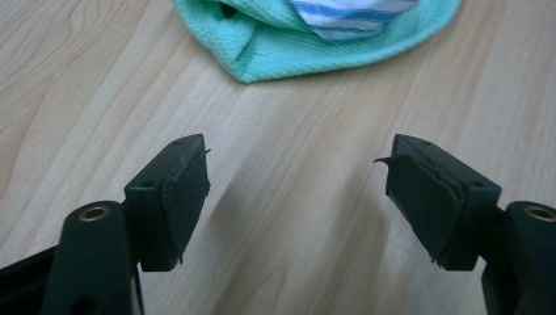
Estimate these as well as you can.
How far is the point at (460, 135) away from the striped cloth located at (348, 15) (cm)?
7.2

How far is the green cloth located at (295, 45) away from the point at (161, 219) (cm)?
10.6

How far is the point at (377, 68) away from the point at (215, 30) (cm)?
7.9

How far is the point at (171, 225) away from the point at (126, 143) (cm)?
7.2

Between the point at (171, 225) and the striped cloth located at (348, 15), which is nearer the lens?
point at (171, 225)

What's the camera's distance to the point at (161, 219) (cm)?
6.6

